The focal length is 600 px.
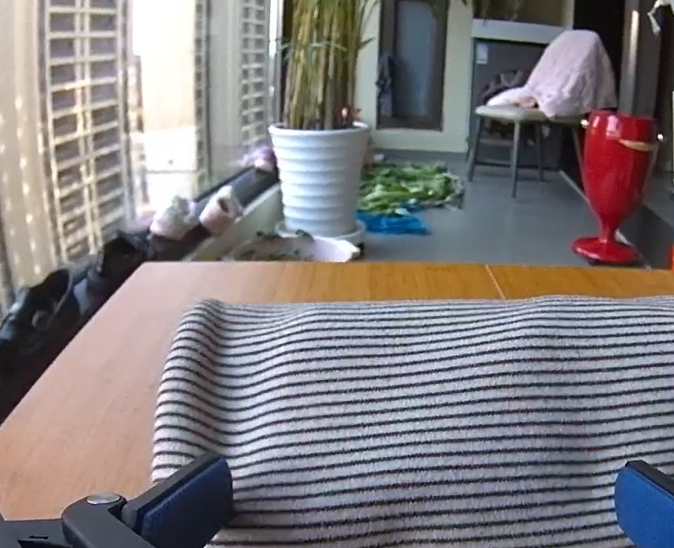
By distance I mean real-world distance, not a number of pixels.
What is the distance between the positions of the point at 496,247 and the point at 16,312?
168.3 centimetres

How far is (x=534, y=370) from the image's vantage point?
16.7 cm

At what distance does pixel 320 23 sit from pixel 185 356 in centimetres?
181.7

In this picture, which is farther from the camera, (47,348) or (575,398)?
(47,348)

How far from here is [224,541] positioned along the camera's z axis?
149 millimetres

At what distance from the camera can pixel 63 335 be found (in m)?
0.963

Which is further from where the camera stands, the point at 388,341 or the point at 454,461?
the point at 388,341

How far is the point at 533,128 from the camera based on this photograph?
3110 millimetres

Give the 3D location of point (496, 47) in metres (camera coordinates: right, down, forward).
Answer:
(0.965, -1.450, 3.529)

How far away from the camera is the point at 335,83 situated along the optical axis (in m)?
1.870

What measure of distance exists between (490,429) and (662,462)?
0.056m

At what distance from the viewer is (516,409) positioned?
159 mm

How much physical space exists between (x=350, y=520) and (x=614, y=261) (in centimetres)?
200.8

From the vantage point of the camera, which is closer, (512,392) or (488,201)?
(512,392)

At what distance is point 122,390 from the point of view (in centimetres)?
28.5

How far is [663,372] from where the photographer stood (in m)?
0.165

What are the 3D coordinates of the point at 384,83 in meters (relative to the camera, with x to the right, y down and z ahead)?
(0.282, -1.237, 3.754)

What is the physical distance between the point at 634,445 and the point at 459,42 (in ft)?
12.545

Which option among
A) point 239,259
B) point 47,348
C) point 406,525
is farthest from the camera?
point 239,259

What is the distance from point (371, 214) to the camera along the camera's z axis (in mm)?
2400

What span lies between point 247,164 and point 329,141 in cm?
48.0

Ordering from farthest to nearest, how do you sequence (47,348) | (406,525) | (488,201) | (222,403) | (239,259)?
(488,201) → (239,259) → (47,348) → (222,403) → (406,525)

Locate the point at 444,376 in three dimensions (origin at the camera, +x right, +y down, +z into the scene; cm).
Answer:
(3.0, 2.9, 16.7)
